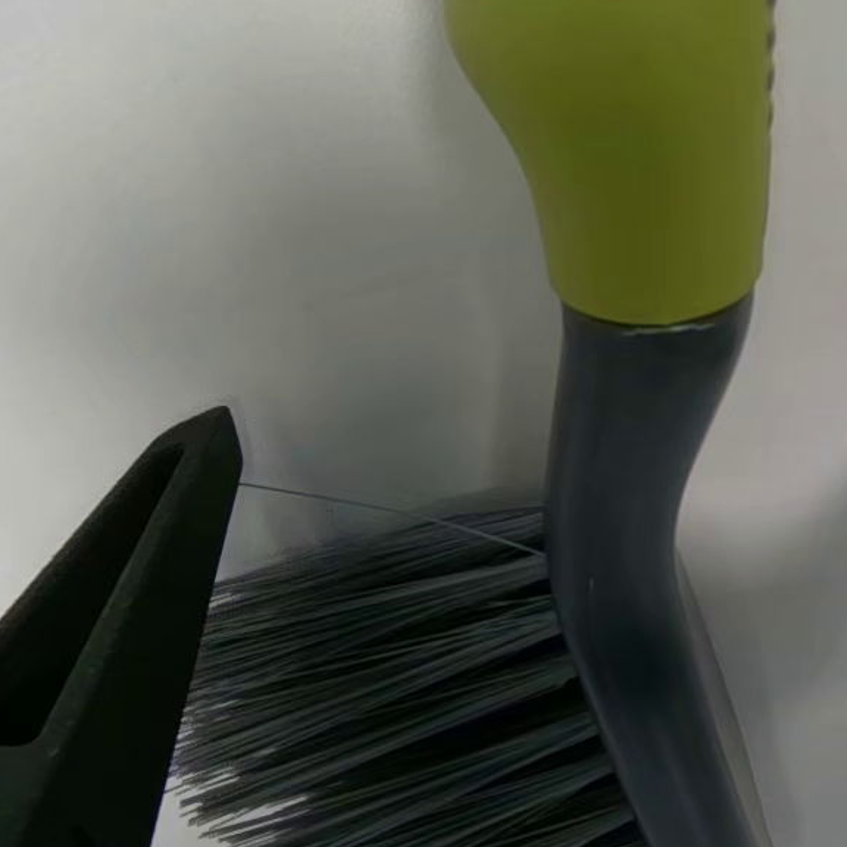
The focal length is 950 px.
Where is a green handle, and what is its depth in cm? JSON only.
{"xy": [608, 37], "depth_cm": 7.4}
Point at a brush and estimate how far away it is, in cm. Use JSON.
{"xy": [463, 765], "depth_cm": 12.7}
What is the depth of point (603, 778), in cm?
13.0
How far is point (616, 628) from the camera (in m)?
0.113
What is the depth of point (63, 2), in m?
0.097
